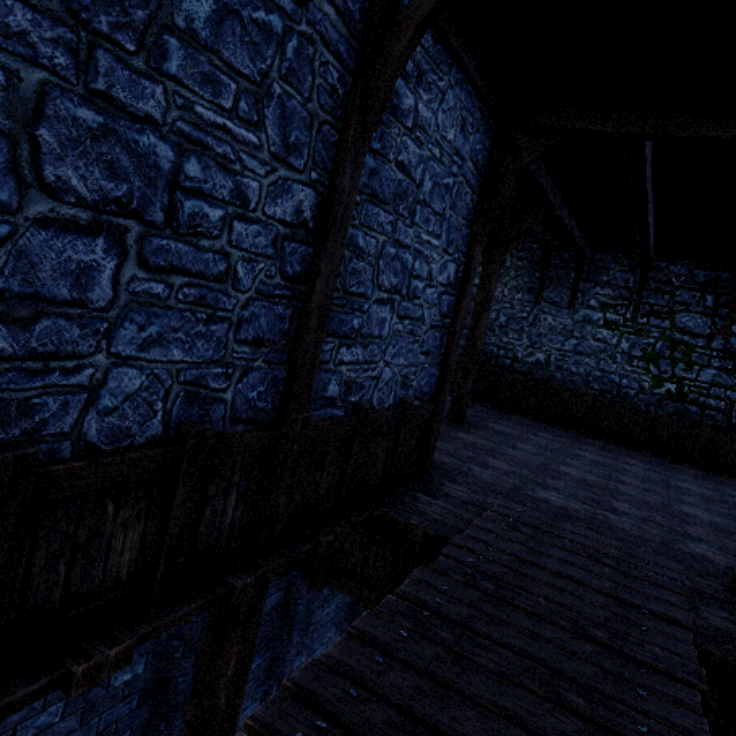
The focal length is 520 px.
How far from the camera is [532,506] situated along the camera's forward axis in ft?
20.8

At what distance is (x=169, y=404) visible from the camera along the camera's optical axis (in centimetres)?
330

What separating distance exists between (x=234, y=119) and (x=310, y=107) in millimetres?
714

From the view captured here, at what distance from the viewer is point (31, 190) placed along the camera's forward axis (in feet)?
7.72

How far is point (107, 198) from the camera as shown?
8.62 ft

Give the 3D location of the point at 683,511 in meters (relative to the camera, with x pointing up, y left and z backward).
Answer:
(-2.28, -5.04, -7.96)

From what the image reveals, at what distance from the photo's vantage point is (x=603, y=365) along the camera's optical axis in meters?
13.8

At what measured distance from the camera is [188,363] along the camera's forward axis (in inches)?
131

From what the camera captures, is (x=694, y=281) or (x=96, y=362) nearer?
(x=96, y=362)

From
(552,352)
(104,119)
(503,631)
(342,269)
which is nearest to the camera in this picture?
(104,119)

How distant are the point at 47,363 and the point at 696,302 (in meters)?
14.2

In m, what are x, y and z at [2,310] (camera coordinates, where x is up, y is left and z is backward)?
(0.26, 1.55, -2.41)

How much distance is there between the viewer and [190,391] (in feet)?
11.2

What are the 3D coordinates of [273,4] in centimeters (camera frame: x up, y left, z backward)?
(222, 57, -308)

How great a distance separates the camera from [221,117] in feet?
9.88

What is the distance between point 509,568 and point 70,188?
412cm

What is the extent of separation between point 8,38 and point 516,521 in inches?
216

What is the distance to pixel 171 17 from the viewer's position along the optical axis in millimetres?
2607

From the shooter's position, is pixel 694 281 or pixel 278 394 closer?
pixel 278 394

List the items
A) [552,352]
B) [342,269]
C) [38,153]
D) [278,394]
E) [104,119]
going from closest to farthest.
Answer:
[38,153]
[104,119]
[278,394]
[342,269]
[552,352]

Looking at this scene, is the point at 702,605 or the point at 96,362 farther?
the point at 702,605

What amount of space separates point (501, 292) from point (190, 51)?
13.5 m

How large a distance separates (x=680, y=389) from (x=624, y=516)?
24.4 ft
